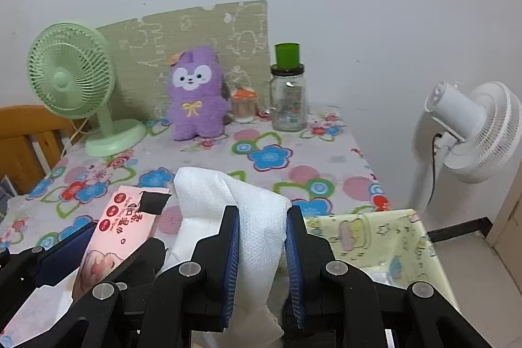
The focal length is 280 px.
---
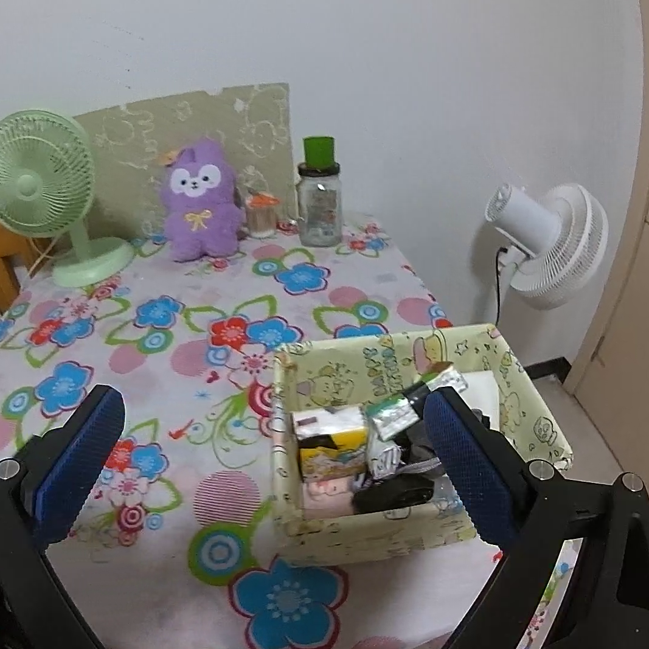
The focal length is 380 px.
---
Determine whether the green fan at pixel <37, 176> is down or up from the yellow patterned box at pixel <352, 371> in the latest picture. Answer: Up
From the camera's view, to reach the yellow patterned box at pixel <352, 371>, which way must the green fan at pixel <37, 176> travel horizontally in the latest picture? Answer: Right
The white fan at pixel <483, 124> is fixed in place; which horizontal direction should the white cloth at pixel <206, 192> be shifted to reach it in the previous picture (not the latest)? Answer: Right
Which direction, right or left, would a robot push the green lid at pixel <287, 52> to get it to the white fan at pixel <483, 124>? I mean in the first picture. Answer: Right
